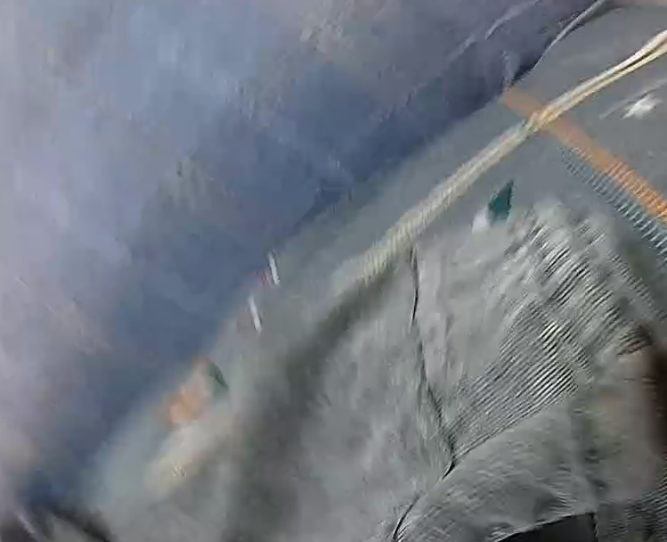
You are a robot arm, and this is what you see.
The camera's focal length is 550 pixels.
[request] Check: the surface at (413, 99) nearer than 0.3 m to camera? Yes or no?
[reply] No
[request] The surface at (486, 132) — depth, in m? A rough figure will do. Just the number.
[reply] 0.31
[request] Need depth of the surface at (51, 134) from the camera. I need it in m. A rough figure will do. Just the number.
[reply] 0.39
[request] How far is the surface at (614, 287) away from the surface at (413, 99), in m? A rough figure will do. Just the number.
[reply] 0.25
